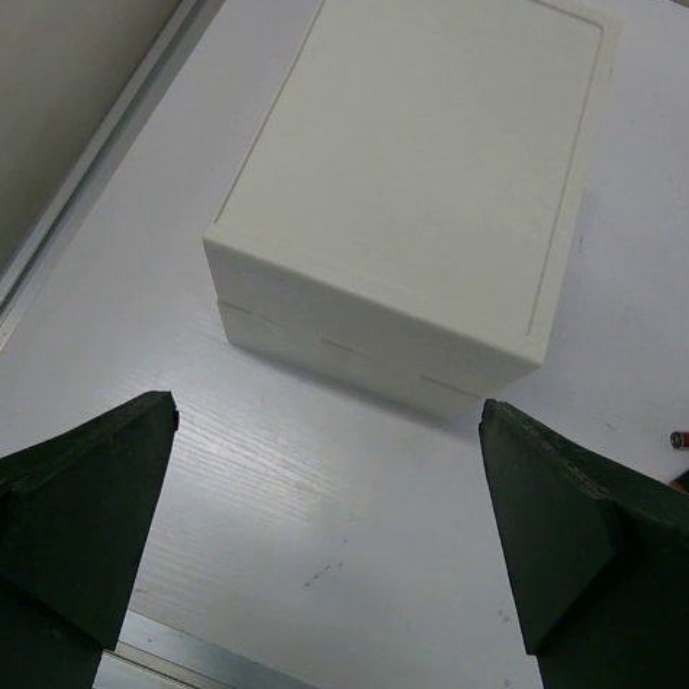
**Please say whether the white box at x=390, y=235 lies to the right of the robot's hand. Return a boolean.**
true

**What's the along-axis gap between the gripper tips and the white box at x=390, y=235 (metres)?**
Roughly 0.132 m.

